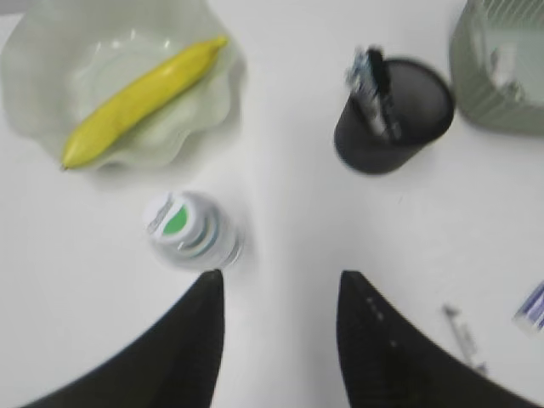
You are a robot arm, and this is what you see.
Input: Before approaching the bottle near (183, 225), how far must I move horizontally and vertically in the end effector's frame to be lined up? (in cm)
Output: 5.3 cm to the left and 2.8 cm down.
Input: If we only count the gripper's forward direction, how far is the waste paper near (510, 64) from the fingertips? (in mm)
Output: Around 360 mm.
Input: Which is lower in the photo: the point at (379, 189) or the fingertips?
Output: The fingertips.
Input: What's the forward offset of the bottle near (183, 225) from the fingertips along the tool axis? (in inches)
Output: Around 4.4 in.
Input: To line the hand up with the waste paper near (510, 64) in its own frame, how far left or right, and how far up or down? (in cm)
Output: 24.4 cm to the right and 3.9 cm up.
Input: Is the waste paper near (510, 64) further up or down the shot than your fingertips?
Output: Up.
